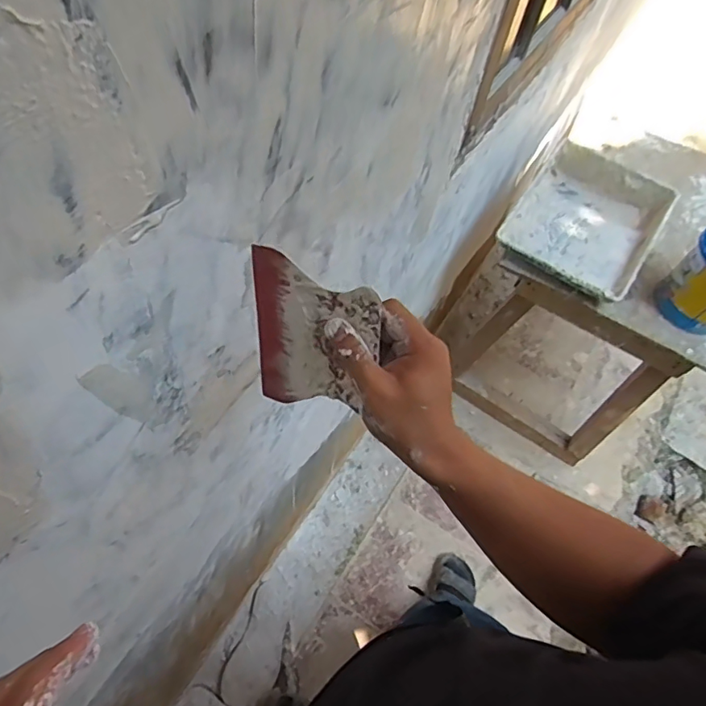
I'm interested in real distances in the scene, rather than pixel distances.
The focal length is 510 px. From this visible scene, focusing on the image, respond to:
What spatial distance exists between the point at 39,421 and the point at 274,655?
105.5 cm

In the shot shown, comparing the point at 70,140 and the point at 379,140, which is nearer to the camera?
the point at 70,140

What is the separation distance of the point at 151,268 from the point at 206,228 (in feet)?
0.167

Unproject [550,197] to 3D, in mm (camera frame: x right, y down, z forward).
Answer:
(448, -350, 1256)

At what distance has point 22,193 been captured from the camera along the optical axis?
8.29 inches

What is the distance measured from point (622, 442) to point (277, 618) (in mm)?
1118

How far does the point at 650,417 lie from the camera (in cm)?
164.4

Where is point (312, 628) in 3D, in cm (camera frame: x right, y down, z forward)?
(-9.8, 65.6, 114.7)

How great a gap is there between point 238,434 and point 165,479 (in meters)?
0.131

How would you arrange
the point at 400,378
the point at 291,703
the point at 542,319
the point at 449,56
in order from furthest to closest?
the point at 542,319, the point at 291,703, the point at 449,56, the point at 400,378

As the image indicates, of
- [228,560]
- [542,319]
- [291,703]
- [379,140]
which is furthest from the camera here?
[542,319]

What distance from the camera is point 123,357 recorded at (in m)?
0.321

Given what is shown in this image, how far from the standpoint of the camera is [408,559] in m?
1.272

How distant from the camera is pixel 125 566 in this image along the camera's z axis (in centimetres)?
47.4

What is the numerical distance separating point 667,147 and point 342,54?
54.25 inches

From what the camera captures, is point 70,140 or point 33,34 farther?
point 70,140

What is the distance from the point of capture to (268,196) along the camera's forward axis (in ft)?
1.280

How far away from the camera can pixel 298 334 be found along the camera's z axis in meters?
0.371

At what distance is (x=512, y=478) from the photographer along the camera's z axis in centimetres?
35.4

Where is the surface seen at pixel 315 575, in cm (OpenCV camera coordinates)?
(-9.5, 55.7, 122.0)

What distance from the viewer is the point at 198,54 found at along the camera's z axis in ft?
0.869

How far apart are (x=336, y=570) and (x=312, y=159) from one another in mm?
1072

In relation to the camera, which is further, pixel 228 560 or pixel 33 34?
pixel 228 560
